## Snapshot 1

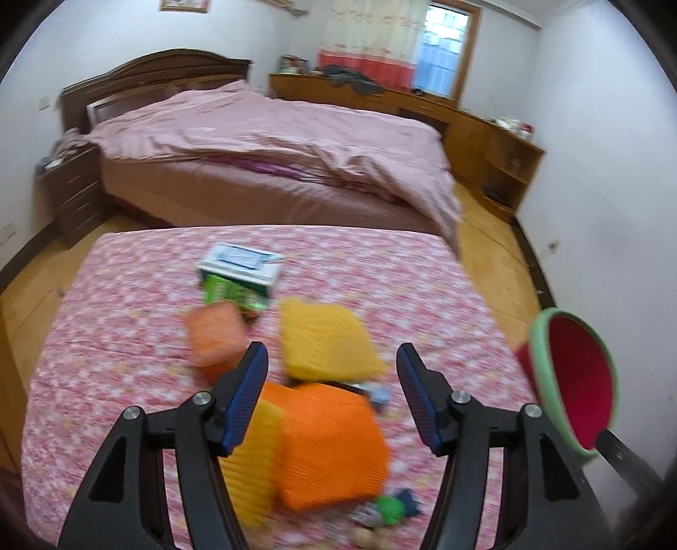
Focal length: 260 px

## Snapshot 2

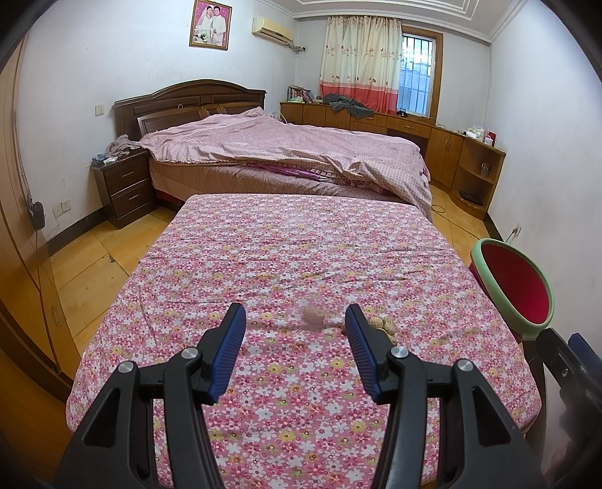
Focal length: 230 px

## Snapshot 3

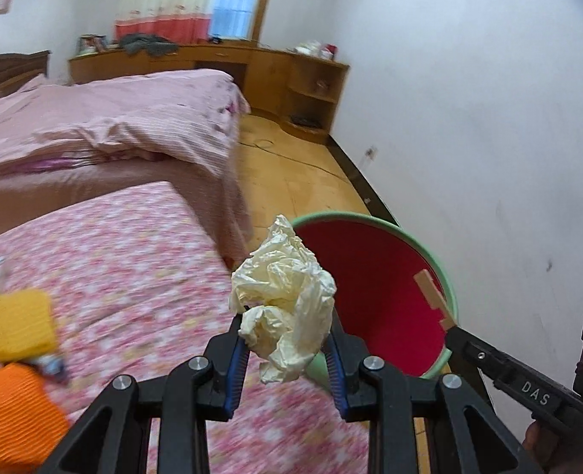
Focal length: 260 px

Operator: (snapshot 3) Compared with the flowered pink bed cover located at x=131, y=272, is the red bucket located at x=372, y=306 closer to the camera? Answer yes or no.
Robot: No.
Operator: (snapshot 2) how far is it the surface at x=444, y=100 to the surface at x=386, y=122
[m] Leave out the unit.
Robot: 1.026
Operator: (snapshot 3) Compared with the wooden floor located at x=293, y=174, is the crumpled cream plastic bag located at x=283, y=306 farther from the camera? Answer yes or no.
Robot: No.
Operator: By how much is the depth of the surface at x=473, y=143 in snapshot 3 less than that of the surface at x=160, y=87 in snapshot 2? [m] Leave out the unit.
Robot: 0.671
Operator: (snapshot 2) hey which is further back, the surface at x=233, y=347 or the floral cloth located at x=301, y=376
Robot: floral cloth located at x=301, y=376
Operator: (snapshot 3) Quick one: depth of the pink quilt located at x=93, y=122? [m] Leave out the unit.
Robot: 0.610
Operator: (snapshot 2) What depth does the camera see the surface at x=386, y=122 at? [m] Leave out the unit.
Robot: 2.647
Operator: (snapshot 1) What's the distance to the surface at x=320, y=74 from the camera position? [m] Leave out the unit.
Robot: 2.489
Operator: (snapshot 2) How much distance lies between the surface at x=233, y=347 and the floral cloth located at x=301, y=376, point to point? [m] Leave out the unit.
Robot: 0.133
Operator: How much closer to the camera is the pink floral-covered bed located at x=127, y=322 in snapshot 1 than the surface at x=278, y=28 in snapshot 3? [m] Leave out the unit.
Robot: 2.209
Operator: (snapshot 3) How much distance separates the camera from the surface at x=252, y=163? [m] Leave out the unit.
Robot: 1.767
